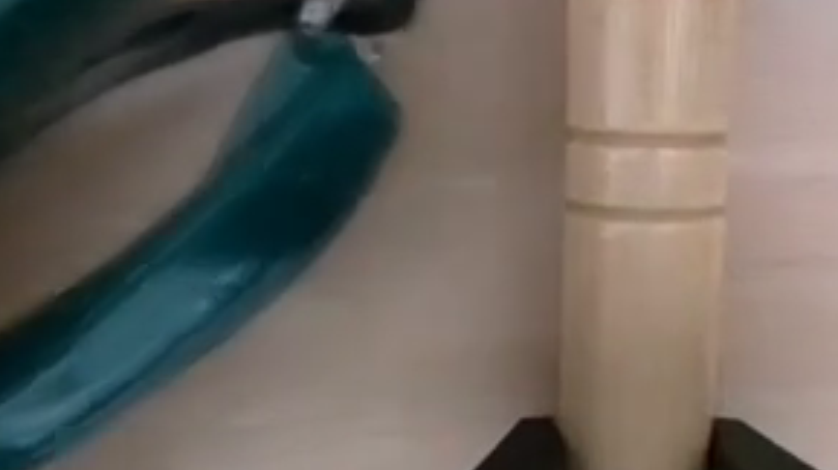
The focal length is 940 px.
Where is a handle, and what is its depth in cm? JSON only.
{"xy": [653, 7], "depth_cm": 8.5}
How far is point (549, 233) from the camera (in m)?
0.109
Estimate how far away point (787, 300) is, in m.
0.111
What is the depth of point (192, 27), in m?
0.091
